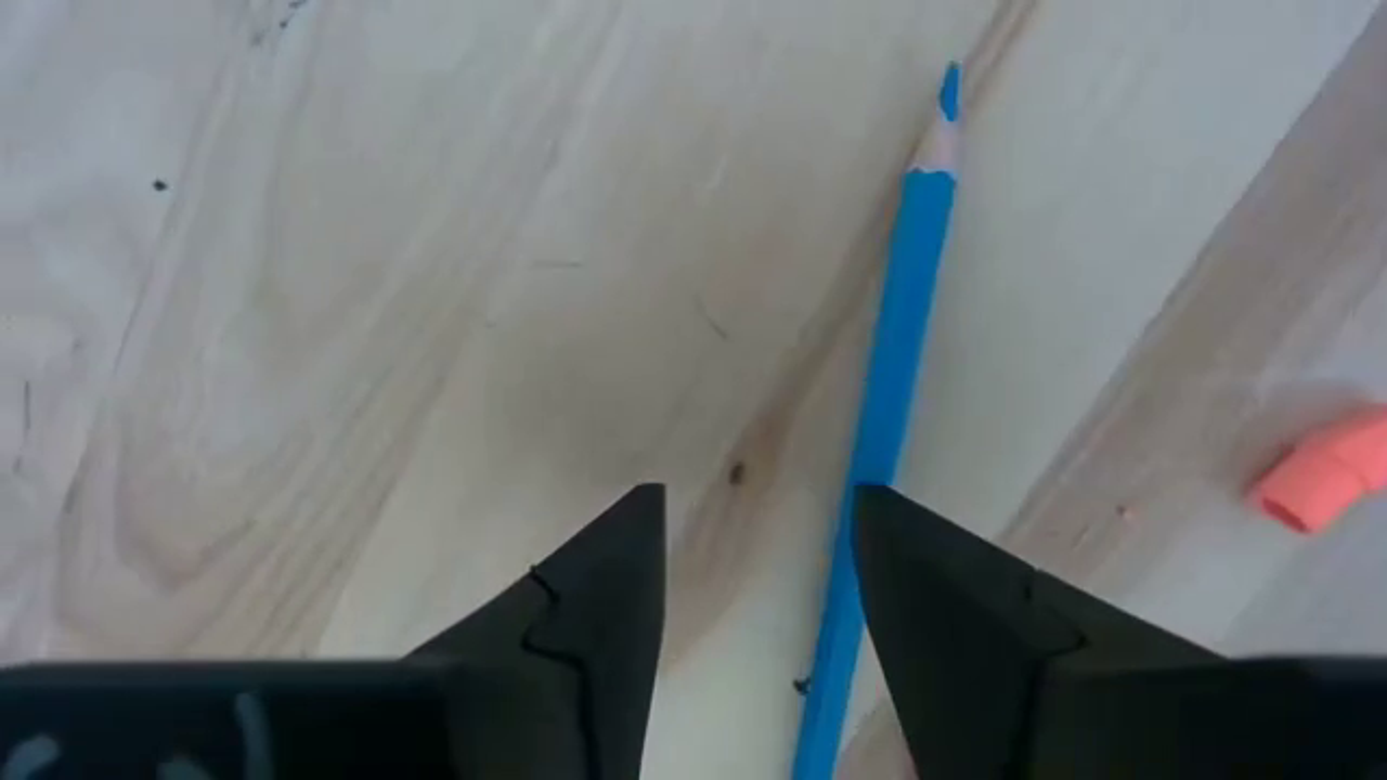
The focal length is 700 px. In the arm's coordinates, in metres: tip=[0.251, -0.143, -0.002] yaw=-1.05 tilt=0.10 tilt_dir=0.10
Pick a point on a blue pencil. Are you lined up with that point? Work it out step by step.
Blue pencil: pixel (887, 412)
Where the gripper would land: (759, 504)
Gap right in the picture ≈ 0.020 m
Gap up in the picture ≈ 0.016 m
Picture right, in the arm's axes = (cos(yaw), sin(yaw)) = (cos(-1.05), sin(-1.05)) = (0.498, -0.867)
Picture up, in the arm's axes = (-sin(yaw), cos(yaw)) = (0.867, 0.498)
Move = gap right · picture right + gap up · picture up = 0.020 · (0.498, -0.867) + 0.016 · (0.867, 0.498) = (0.024, -0.009) m
Goal = tip + move = (0.251, -0.143) + (0.024, -0.009) = (0.275, -0.152) m
Distance to move = √(0.024² + (-0.009)²) = 0.026 m
Lined up (within 0.02 m)? 0.026 ≥ 0.02, so no
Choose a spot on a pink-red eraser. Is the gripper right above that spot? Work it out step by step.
Pink-red eraser: pixel (1323, 469)
Where the gripper would land: (759, 504)
Gap right in the picture ≈ 0.086 m
Gap up in the picture ≈ 0.007 m
Picture right, in the arm's axes = (cos(yaw), sin(yaw)) = (cos(-1.05), sin(-1.05)) = (0.498, -0.867)
Picture up, in the arm's axes = (-sin(yaw), cos(yaw)) = (0.867, 0.498)
Move = gap right · picture right + gap up · picture up = 0.086 · (0.498, -0.867) + 0.007 · (0.867, 0.498) = (0.049, -0.071) m
Goal = tip + move = (0.251, -0.143) + (0.049, -0.071) = (0.300, -0.214) m
Distance to move = √(0.049² + (-0.071)²) = 0.086 m
Lined up (within 0.02 m)? 0.086 ≥ 0.02, so no
